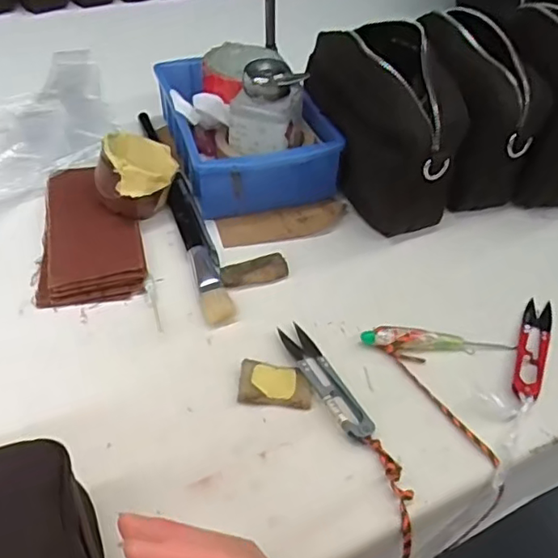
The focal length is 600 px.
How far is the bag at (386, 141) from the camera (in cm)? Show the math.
Opposite edges: (390, 20), (390, 236)
Actual size ≈ 18.9 cm
Size in pixels = 236 - 20 = 216 px
Distance from the camera = focal length × actual size / size in pixels = 600 × 18.9 / 216 = 52.5 cm
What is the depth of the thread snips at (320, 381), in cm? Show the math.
Opposite edges: (279, 329), (362, 439)
Actual size ≈ 9.2 cm
Size in pixels = √((362 - 279)² + (439 - 329)²) = 138 px
Distance from the camera = focal length × actual size / size in pixels = 600 × 9.2 / 138 = 40.0 cm
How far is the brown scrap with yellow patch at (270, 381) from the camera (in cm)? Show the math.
Opposite edges: (238, 382), (311, 389)
Actual size ≈ 4.8 cm
Size in pixels = √((311 - 238)² + (389 - 382)²) = 73 px
Distance from the camera = focal length × actual size / size in pixels = 600 × 4.8 / 73 = 39.5 cm
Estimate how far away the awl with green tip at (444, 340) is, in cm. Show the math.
Opposite edges: (360, 335), (513, 350)
Actual size ≈ 11.0 cm
Size in pixels = √((513 - 360)² + (350 - 335)²) = 154 px
Distance from the camera = focal length × actual size / size in pixels = 600 × 11.0 / 154 = 42.9 cm
